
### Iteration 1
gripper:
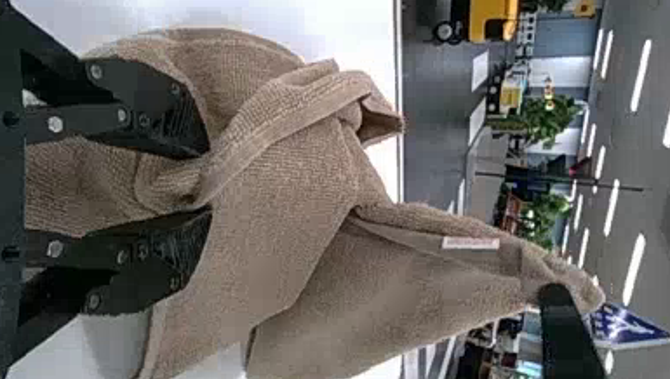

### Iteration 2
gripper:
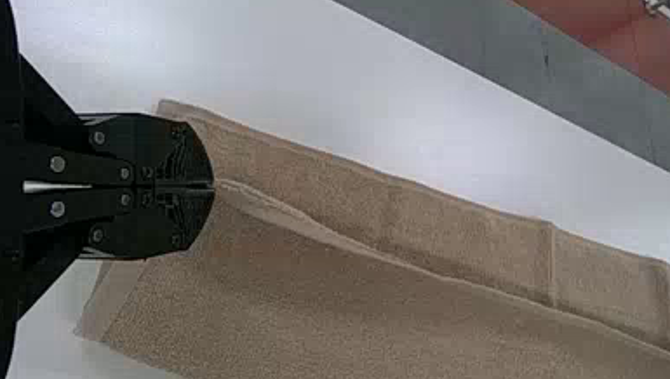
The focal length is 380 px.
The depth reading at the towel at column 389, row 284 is 0.9 ft.
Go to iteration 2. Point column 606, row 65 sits 7.1 ft from the camera.
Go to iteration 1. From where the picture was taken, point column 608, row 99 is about 30.5 ft away.
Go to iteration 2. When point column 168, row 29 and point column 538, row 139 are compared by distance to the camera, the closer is point column 168, row 29.
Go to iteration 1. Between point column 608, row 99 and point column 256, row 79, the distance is 38.2 ft.
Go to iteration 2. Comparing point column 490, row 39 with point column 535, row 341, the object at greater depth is point column 490, row 39.
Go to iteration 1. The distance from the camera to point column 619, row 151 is 25.3 ft.
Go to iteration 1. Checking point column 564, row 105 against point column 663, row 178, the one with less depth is point column 663, row 178.
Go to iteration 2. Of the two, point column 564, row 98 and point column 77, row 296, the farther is point column 564, row 98.
